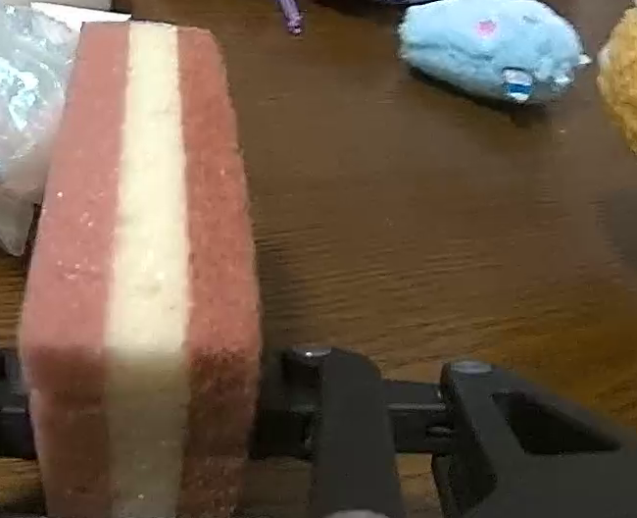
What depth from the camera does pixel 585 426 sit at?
9.0 centimetres

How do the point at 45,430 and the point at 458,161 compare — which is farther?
the point at 458,161

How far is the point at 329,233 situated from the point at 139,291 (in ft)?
0.469

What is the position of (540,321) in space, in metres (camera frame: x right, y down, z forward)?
(0.069, 0.020, 0.219)

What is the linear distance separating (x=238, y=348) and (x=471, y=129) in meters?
0.235

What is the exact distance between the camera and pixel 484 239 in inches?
9.66

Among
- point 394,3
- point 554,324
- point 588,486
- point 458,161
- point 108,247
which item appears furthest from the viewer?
point 394,3

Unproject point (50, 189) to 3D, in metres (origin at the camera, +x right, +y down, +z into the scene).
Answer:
(-0.039, -0.010, 0.103)

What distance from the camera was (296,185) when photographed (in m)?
0.245

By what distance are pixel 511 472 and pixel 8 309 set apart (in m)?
0.142

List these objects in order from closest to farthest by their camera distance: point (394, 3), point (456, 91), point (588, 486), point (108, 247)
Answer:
point (588, 486)
point (108, 247)
point (456, 91)
point (394, 3)

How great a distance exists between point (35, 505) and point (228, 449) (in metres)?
0.063

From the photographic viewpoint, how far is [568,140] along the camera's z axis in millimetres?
314

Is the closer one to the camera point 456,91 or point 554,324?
point 554,324

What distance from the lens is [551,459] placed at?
80 mm

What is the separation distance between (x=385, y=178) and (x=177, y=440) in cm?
17.9

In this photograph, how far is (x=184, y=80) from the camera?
13.1cm

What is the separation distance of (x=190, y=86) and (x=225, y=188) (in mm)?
31

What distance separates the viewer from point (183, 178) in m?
0.109

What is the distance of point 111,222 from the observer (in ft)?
0.326

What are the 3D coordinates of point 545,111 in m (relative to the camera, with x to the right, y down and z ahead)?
(0.110, -0.065, 0.333)

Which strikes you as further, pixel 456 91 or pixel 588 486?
pixel 456 91

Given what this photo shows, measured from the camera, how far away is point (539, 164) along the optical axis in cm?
29.3
